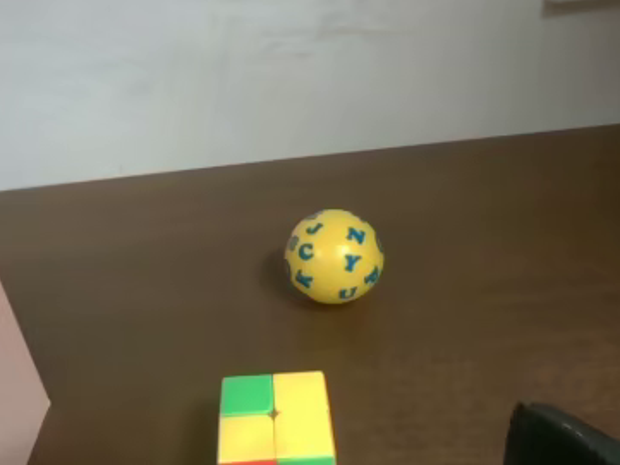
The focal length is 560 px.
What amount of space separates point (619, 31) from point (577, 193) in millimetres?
211

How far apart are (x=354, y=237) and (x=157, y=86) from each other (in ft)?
1.041

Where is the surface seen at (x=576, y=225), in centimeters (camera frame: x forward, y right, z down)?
(47.9, 21.7, -0.6)

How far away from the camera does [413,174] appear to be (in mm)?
581

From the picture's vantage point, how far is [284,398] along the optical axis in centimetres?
25.7

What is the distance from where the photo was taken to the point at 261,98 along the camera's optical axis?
0.590 meters

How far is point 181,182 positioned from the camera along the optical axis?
58.8cm

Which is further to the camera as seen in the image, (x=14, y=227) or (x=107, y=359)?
(x=14, y=227)

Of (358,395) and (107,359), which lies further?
(107,359)

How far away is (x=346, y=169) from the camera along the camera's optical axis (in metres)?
0.598

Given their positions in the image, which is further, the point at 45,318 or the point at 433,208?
the point at 433,208

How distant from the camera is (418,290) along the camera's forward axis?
1.344 ft

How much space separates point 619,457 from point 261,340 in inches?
12.00

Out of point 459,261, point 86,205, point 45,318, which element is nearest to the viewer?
point 45,318

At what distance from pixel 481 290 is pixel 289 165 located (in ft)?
0.909

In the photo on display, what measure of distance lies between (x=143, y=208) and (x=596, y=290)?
0.394m

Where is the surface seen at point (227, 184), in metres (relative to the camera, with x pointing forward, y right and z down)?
(0.582, -0.088, -0.051)

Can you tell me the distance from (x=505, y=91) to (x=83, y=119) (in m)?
0.459

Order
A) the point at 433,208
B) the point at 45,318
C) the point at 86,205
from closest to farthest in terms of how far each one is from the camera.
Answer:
the point at 45,318
the point at 433,208
the point at 86,205

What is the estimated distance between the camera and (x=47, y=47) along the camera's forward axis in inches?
20.89

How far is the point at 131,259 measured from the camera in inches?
18.17

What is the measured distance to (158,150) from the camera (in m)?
0.603

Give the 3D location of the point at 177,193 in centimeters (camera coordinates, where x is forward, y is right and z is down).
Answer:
(56.7, -13.7, -4.1)
